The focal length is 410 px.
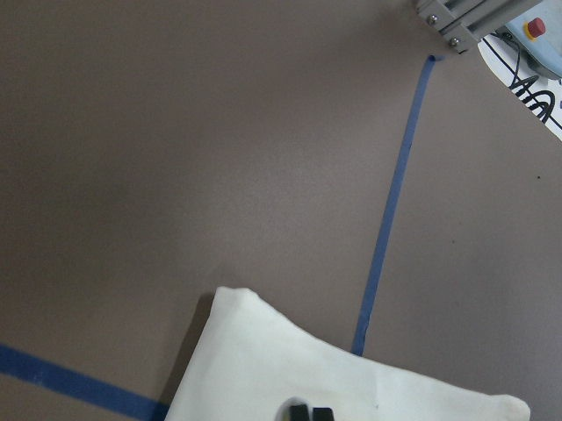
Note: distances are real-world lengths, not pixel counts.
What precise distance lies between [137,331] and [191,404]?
0.05m

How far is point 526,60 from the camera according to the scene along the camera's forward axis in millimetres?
677

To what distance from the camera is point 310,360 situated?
245mm

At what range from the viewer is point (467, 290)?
0.34 metres

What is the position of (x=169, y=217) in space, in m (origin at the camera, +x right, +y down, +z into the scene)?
(-0.061, 0.003, 0.224)

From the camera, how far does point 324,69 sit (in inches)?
12.22

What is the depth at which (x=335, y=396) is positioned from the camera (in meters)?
0.25

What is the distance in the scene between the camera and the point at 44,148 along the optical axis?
200 mm

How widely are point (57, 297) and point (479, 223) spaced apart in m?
0.34

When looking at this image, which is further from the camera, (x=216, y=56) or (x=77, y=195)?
(x=216, y=56)

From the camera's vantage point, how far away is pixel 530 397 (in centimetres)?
35.6

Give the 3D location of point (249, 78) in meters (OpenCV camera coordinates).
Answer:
(-0.021, -0.090, 0.273)

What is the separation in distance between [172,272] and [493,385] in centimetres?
28.1

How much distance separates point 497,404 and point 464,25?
328 mm

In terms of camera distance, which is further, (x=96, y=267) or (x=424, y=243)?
(x=424, y=243)

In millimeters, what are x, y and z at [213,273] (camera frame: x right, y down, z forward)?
(-38, 34, 230)

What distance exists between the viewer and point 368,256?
293 millimetres

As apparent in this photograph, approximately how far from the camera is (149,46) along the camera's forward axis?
0.24m

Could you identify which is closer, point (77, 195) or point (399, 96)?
point (77, 195)

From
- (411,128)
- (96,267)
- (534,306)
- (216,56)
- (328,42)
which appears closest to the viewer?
(96,267)

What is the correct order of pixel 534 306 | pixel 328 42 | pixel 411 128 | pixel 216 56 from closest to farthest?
pixel 216 56 → pixel 328 42 → pixel 411 128 → pixel 534 306

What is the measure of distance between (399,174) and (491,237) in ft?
0.40

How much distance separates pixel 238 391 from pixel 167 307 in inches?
2.35
